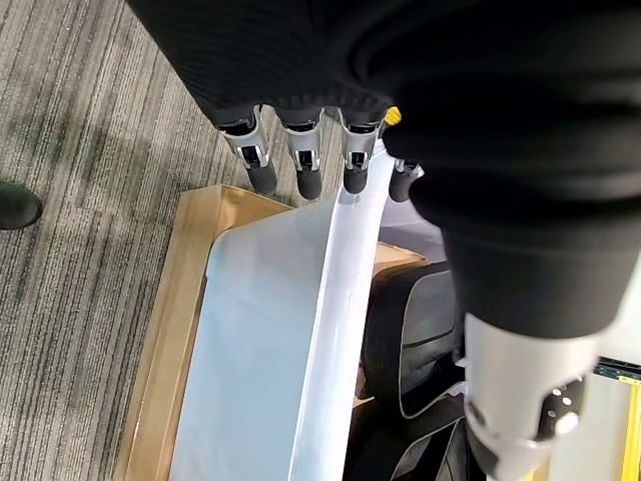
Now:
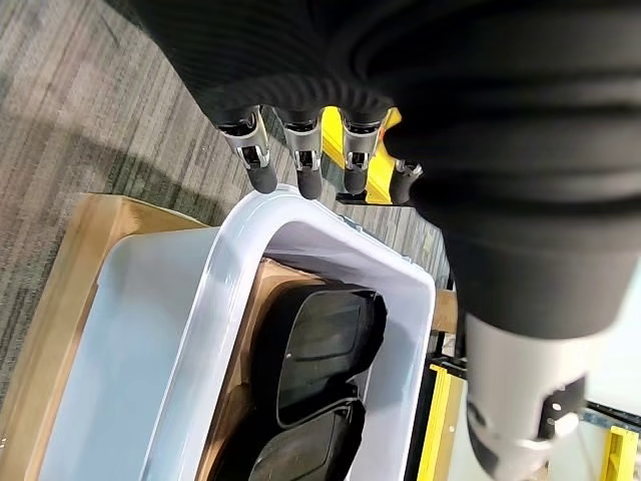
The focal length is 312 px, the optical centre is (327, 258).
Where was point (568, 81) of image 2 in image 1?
on the gripper
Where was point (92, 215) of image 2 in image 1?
[195, 209]
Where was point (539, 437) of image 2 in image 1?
on the gripper
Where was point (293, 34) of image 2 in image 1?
on the gripper
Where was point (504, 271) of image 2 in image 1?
on the gripper
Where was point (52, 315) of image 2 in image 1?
[171, 300]
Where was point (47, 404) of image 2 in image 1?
[177, 378]
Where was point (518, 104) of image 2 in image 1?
on the gripper
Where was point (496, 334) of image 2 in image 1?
on the gripper
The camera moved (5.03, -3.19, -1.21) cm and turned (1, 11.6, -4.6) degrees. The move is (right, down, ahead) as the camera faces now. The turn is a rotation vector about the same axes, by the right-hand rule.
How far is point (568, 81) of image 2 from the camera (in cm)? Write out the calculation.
In image 1: it moves with the camera, so can't triangulate
Estimated depth ≈ 4.2 cm
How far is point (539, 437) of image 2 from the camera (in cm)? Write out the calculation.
In image 1: it moves with the camera, so can't triangulate
Estimated depth ≈ 7.5 cm
